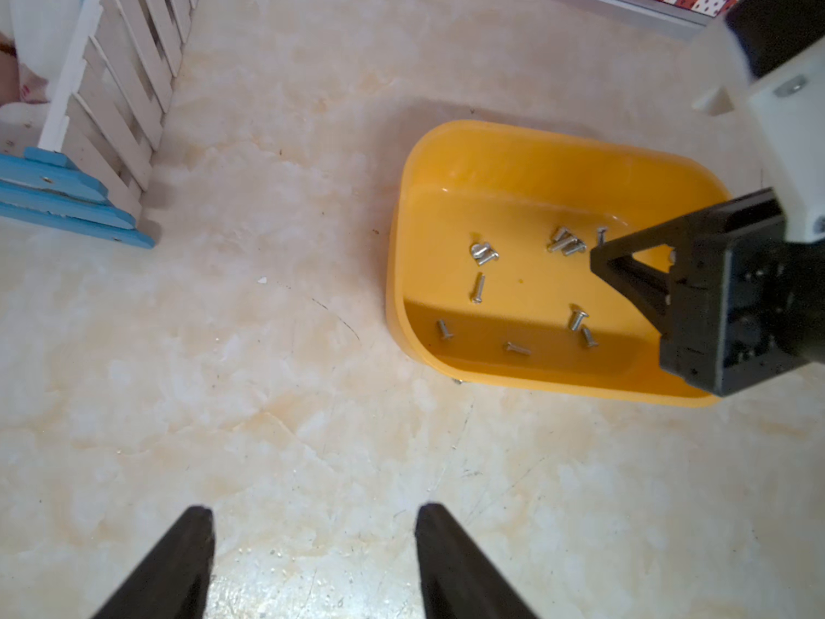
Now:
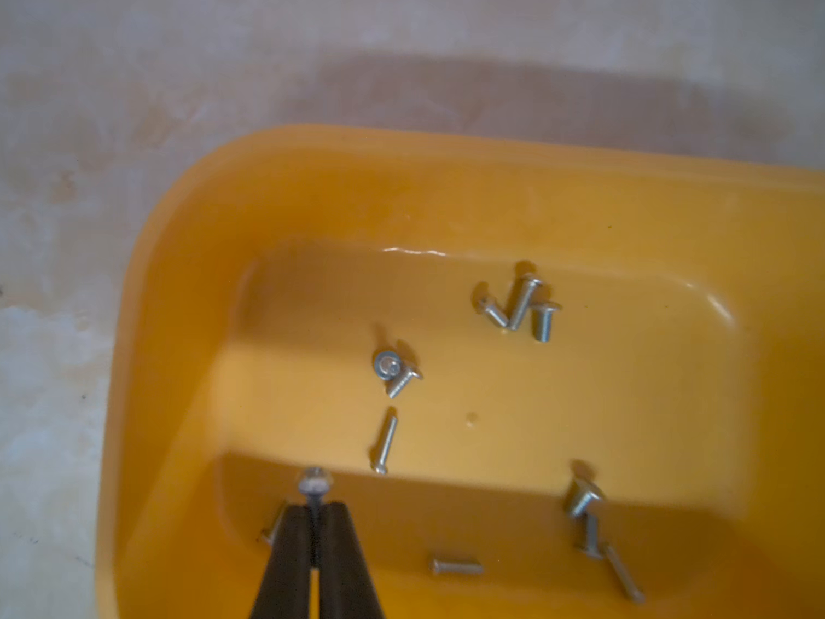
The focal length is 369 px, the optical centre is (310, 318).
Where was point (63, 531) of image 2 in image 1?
[306, 284]
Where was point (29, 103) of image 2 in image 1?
[304, 61]
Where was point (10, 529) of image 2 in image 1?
[275, 279]
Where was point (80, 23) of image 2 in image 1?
[334, 29]
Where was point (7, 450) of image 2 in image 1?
[277, 236]
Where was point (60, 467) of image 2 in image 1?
[307, 249]
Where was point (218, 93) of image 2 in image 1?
[403, 74]
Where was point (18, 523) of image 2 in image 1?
[279, 276]
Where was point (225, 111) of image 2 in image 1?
[407, 83]
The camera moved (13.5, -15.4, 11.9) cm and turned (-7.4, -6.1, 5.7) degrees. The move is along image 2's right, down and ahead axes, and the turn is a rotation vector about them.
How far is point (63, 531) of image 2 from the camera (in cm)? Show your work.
Same point in image 1: (306, 284)
Lens distortion: small, but non-square pixels can throw off triangulation
Estimated depth ≈ 16.6 cm
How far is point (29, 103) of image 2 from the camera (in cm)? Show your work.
Same point in image 1: (304, 61)
Lens distortion: small, but non-square pixels can throw off triangulation
Estimated depth ≈ 17.0 cm
